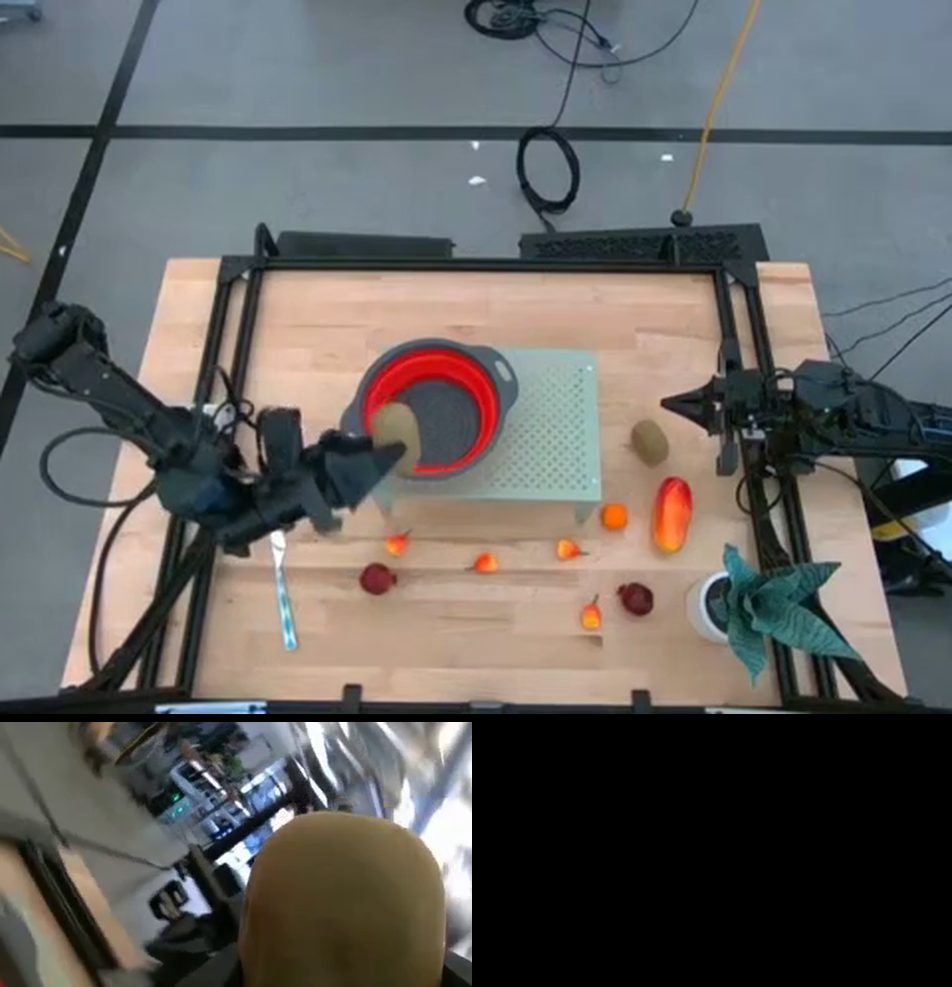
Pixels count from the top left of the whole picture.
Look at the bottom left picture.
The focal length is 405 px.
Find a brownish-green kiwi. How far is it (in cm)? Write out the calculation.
Pixel: (344, 909)
Edges: (240, 959), (444, 959)
Size in pixels = 444 - 240 = 204 px
Real size: about 4.5 cm
Depth = focal length * real size / size in pixels = 405 * 4.5 / 204 = 8.9 cm
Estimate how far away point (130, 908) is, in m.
2.963
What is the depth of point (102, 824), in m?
3.370
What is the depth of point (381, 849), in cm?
8.6
